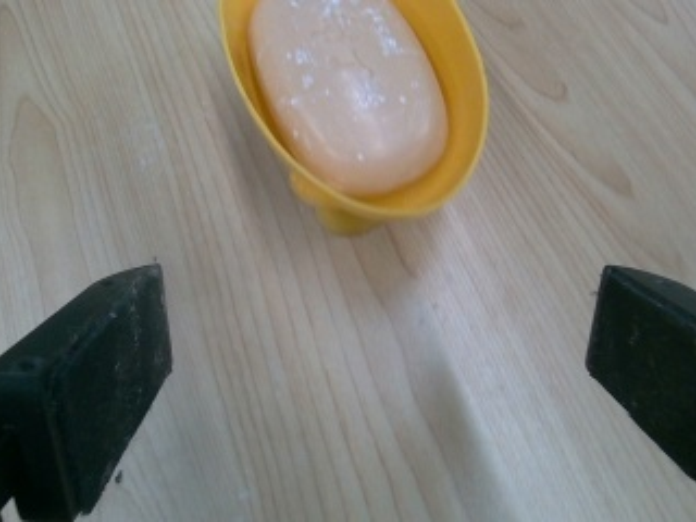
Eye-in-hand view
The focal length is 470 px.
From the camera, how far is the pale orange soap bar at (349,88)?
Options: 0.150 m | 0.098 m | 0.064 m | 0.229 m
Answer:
0.150 m
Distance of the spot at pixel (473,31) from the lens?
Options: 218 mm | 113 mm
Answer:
218 mm
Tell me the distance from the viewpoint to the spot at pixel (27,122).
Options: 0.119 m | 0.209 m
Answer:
0.209 m
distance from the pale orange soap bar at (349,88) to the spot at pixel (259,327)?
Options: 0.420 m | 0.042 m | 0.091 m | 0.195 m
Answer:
0.091 m
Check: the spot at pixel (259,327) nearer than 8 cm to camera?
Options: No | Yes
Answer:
No
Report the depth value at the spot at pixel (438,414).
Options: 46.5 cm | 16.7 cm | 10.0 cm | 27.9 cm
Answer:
16.7 cm
